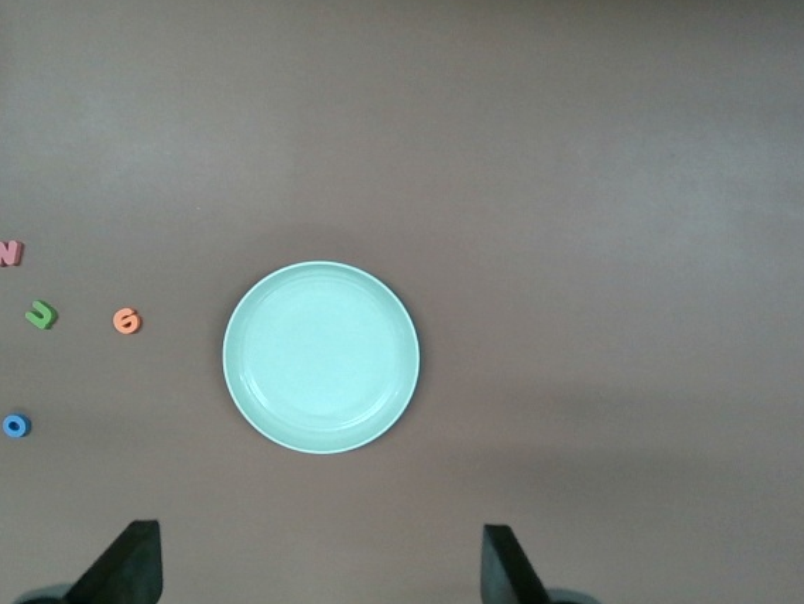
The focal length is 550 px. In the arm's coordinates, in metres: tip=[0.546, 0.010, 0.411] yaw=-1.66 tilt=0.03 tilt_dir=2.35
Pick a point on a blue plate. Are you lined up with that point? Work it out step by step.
Blue plate: pixel (320, 338)
Going straight down, the gripper lands at: (355, 340)
Offset right in the image ≈ -0.037 m
Offset up in the image ≈ 0.002 m
Image right, in the arm's axes = (cos(yaw), sin(yaw)) = (cos(-1.66), sin(-1.66)) = (-0.089, -0.996)
Image up, in the arm's axes = (-sin(yaw), cos(yaw)) = (0.996, -0.089)
Move = offset right × image right + offset up × image up = -0.037 × (-0.089, -0.996) + 0.002 × (0.996, -0.089) = (0.005, 0.037) m
New position = tip + move = (0.546, 0.010) + (0.005, 0.037) = (0.551, 0.047) m
Length of the move = √(0.005² + 0.037²) = 0.037 m
Lined up (within 0.02 m)? 0.037 ≥ 0.02, so no
